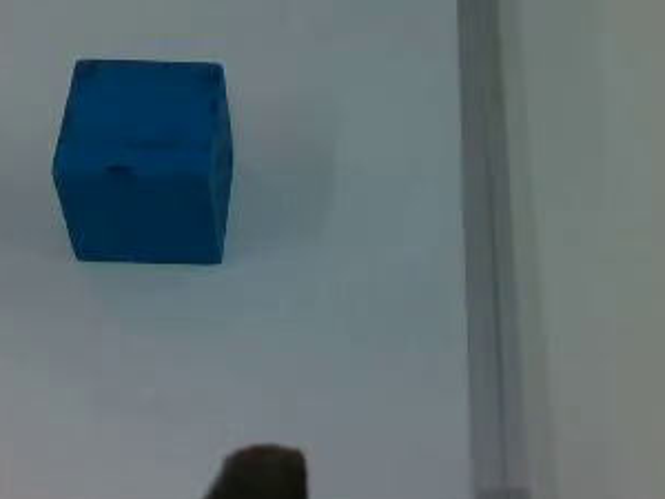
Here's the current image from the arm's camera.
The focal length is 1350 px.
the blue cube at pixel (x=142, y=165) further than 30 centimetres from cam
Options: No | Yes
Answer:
Yes
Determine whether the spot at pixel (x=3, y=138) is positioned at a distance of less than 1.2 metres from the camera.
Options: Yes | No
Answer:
Yes
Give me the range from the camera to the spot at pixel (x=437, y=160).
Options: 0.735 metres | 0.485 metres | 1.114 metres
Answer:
0.485 metres
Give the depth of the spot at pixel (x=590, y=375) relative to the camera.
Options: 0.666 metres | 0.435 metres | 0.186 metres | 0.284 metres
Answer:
0.435 metres
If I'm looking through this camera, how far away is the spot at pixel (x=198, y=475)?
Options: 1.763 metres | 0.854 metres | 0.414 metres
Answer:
0.414 metres
